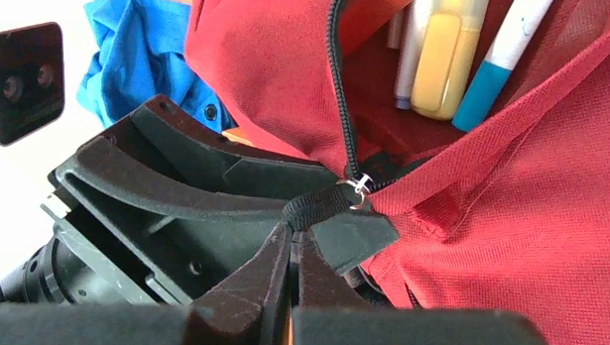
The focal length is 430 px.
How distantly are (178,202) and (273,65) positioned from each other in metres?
0.09

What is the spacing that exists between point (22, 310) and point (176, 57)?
19.23 inches

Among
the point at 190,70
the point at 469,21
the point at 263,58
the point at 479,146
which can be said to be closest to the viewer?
the point at 479,146

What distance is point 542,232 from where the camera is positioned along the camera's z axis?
0.541 ft

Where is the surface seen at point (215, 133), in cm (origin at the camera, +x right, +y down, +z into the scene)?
(-4.3, -1.9, 20.7)

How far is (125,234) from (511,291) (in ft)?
0.50

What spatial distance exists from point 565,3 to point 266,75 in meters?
0.14

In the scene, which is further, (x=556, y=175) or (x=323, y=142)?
(x=323, y=142)

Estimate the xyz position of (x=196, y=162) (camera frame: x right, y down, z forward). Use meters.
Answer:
(-0.050, -0.005, 0.197)

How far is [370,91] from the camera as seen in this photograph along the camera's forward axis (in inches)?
9.19

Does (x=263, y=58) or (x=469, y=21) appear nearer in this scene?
(x=469, y=21)

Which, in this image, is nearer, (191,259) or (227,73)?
(191,259)

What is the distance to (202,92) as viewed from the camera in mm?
514

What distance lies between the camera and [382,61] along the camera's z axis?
0.24 meters

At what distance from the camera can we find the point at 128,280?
16.7 centimetres

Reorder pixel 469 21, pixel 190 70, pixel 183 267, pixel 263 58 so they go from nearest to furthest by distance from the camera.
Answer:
pixel 183 267 → pixel 469 21 → pixel 263 58 → pixel 190 70

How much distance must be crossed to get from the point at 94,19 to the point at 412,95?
1.712 ft

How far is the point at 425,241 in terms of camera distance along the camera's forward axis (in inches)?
7.74

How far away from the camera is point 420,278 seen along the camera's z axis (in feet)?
0.66

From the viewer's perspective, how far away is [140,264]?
0.17 metres

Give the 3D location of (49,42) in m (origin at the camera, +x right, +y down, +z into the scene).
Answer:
(-0.105, -0.053, 0.175)

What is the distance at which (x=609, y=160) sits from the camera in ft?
0.48

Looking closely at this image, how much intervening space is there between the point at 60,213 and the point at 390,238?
12.4 cm
